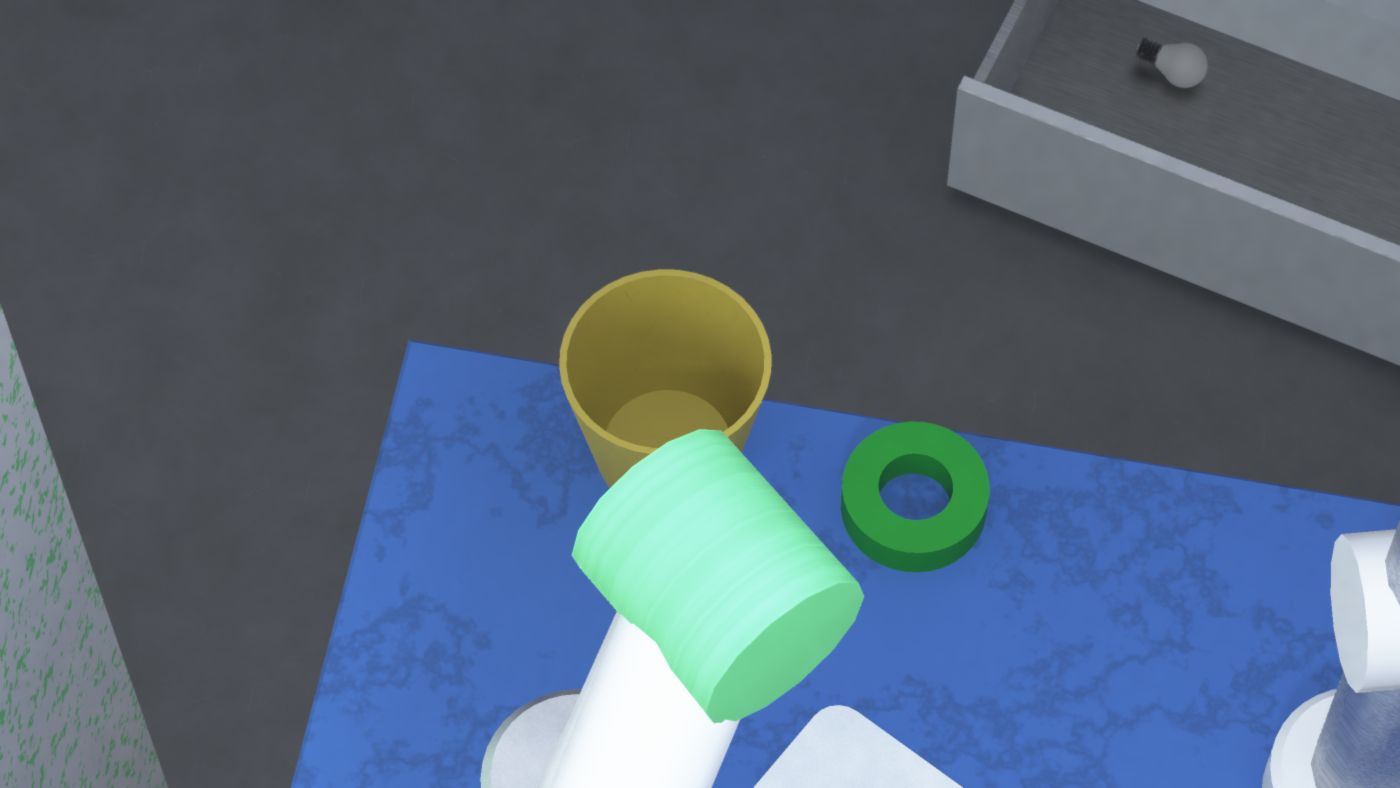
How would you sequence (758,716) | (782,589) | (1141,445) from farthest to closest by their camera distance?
(1141,445) → (758,716) → (782,589)

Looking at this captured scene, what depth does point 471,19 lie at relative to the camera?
272.0cm

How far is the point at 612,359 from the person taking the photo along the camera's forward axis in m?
1.557

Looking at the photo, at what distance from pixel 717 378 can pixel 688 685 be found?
485 mm

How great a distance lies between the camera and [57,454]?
254.4 cm

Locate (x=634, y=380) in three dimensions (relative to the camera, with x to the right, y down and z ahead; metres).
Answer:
(-0.029, -0.006, 1.577)

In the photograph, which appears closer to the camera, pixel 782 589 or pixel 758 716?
pixel 782 589

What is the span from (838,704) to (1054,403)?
1.066m

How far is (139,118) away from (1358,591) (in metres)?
1.541

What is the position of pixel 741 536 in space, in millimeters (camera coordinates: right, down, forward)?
(12, 43, 1085)

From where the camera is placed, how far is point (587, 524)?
1102 mm

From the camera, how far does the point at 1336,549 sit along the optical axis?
1.342 metres

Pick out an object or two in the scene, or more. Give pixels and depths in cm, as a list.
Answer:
- cup [662, 365]: 157.5 cm

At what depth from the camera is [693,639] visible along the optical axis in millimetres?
1082

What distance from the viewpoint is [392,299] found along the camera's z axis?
260.4 centimetres

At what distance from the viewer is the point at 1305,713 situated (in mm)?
1480

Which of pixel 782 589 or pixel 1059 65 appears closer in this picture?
pixel 782 589

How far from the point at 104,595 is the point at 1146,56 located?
854 mm
